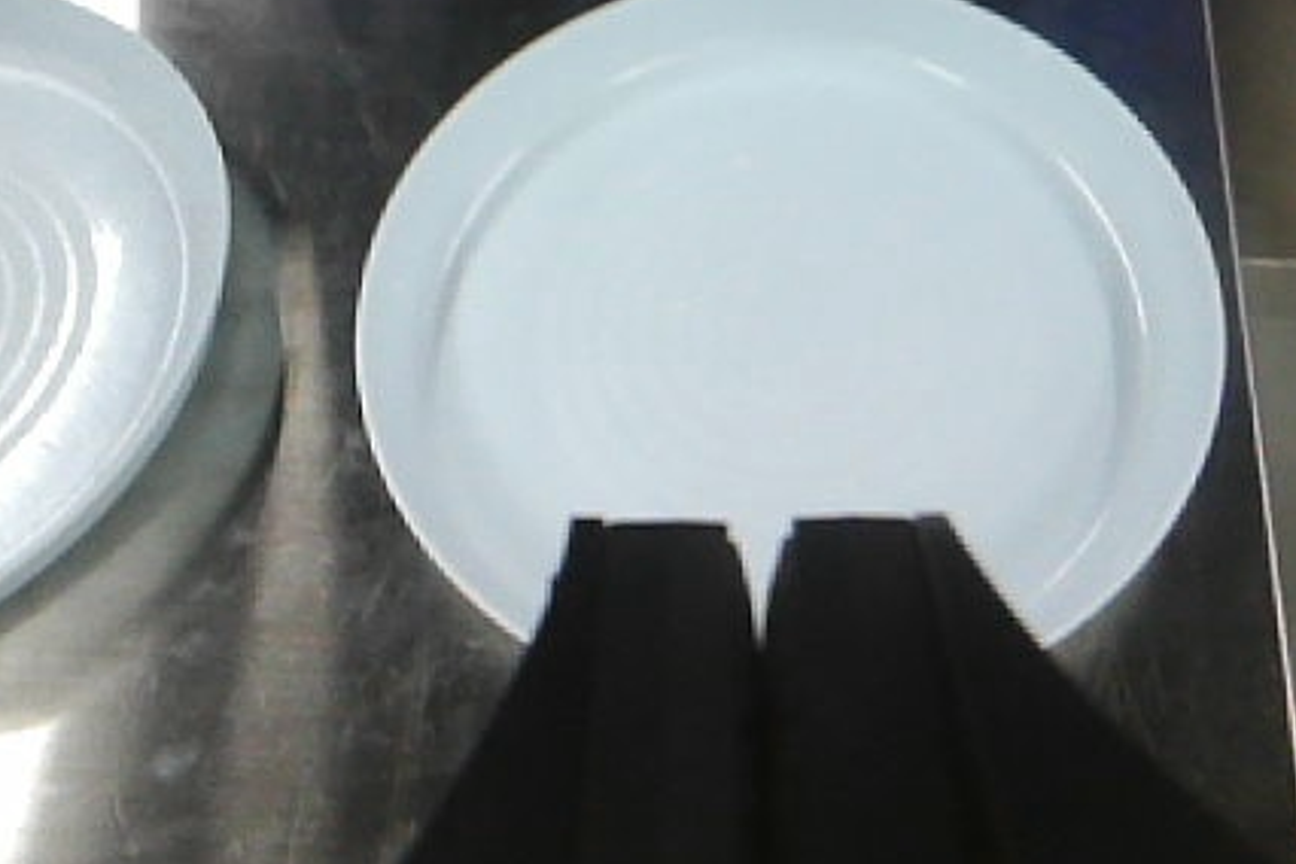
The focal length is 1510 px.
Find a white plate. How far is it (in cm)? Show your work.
Position in the image: (768, 250)
Edge pixels: (360, 300), (1221, 310)
Size in pixels = sqrt((1221 - 360)^2 + (310 - 300)^2) = 861 px
Real size: about 18.4 cm
Depth = focal length * real size / size in pixels = 1510 * 18.4 / 861 = 32.3 cm
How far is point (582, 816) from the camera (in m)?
0.081
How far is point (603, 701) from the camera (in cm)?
9.1
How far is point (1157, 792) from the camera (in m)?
0.082
